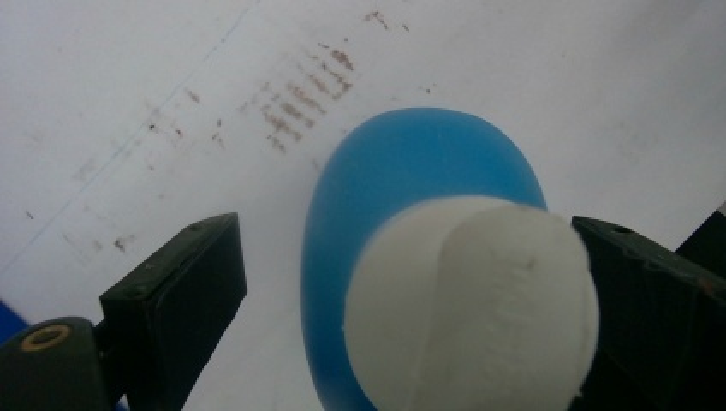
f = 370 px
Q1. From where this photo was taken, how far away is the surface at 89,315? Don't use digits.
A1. two hundred thirty-two millimetres

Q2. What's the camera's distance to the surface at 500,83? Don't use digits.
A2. two hundred thirty-four millimetres

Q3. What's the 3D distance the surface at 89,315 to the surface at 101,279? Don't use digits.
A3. twenty-four millimetres

